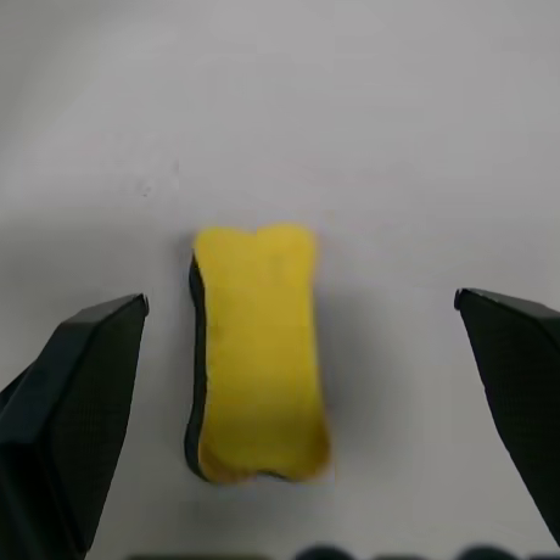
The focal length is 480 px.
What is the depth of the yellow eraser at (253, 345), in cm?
13.1
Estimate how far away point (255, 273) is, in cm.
13.6
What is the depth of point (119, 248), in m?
0.148
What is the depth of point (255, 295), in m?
0.133
